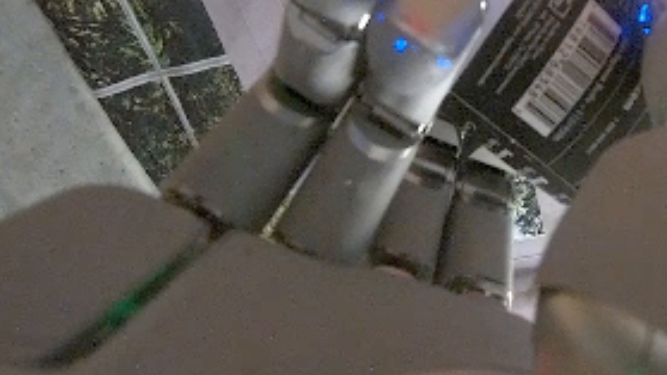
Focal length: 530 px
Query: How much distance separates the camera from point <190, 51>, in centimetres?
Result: about 86.6cm
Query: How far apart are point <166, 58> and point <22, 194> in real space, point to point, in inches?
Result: about 9.4in
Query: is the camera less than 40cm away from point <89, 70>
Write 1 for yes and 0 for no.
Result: 0
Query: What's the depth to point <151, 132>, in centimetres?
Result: about 95.8cm
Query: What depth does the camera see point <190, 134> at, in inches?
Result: about 37.0in
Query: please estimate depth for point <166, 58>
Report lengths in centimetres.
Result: about 88.4cm
